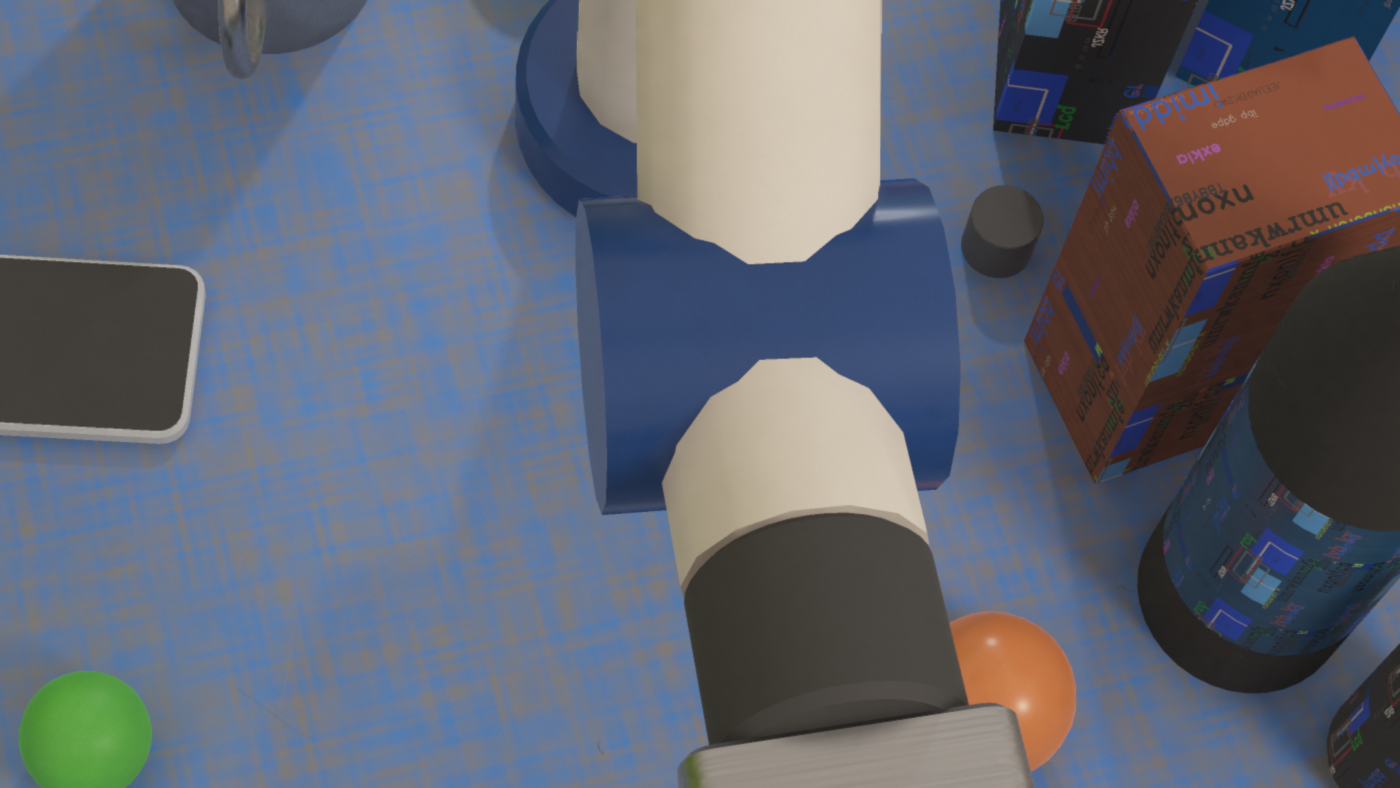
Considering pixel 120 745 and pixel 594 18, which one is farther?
pixel 594 18

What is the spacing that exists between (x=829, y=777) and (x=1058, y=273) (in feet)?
1.171

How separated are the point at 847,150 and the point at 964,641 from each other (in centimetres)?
25.6

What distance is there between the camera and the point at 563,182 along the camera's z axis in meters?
0.945

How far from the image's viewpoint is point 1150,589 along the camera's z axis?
2.949 feet

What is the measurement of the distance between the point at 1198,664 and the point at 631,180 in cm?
26.7

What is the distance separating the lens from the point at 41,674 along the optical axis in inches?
34.37

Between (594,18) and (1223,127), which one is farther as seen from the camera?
(594,18)

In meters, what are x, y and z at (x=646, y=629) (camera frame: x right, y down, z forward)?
(-0.019, 0.083, 0.896)

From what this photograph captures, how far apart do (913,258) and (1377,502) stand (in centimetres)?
19.2

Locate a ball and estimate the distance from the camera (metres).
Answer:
(85,732), 0.822 metres

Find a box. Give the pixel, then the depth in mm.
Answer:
[1209,246], 789 mm

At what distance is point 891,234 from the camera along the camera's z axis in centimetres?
64.5

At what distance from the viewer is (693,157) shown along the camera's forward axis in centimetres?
63.8

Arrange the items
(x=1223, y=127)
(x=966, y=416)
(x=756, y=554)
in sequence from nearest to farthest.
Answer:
(x=756, y=554)
(x=1223, y=127)
(x=966, y=416)

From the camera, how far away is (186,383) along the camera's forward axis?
36.03 inches

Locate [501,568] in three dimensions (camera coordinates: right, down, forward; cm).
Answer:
(-7.0, 6.2, 90.2)

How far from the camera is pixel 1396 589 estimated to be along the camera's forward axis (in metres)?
0.924

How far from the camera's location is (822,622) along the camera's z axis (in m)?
0.592
